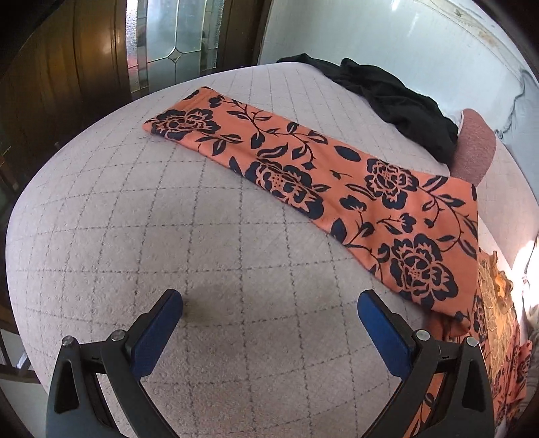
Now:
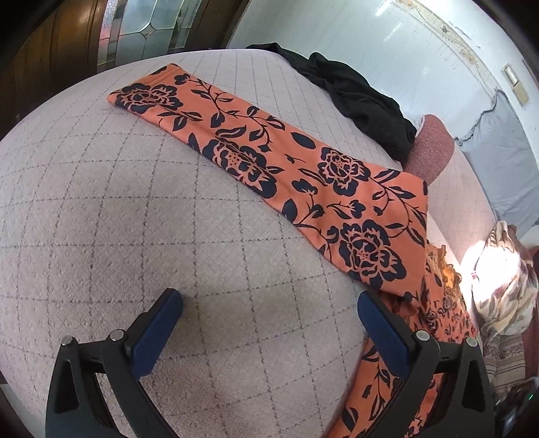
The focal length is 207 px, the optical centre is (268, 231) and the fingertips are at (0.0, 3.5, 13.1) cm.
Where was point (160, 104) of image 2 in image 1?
[197, 129]
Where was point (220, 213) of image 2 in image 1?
[267, 237]
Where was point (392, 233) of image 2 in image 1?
[444, 246]
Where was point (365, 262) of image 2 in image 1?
[416, 281]
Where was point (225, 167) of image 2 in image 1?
[269, 189]
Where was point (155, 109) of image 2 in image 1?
[192, 135]
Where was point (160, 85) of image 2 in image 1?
[195, 110]
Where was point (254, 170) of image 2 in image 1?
[300, 191]
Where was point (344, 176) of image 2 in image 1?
[392, 188]
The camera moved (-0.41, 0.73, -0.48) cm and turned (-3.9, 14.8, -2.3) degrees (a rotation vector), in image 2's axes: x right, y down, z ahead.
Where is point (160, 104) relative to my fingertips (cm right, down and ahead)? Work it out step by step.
In image 1: (197, 129)
Lens distortion: too large to triangulate
Depth by eye ≈ 16.0 cm
Right of the camera ≈ -11.0 cm
Down from the camera ≈ -12.8 cm
From the fingertips = (right, down, depth) − fingertips = (-11.0, -12.8, 16.0) − (0.0, 3.5, 13.1) = (-11.0, -16.3, 2.9) cm
Would the fingertips close on that exact spot? no
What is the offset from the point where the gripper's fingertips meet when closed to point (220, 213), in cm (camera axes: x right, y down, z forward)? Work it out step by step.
In image 1: (267, 237)
Lens distortion: small
Corrected for the turn = (267, 237) rotated by (3.9, -14.8, 2.3) degrees = (212, 222)
Parallax in y = 222 − 213 = 9 px, too small to triangulate
Depth by eye ≈ 15.2 cm
Right of the camera = (x − centre x) × depth / focal length = (220 − 268) × 15.2 / 207 = -3.5 cm
Down from the camera = (y − centre y) × depth / focal length = (213 − 231) × 15.2 / 207 = -1.3 cm
From the fingertips = (right, down, depth) − fingertips = (-3.5, -1.3, 15.2) − (0.0, 3.5, 13.1) = (-3.5, -4.8, 2.1) cm
Would the fingertips close on that exact spot? no
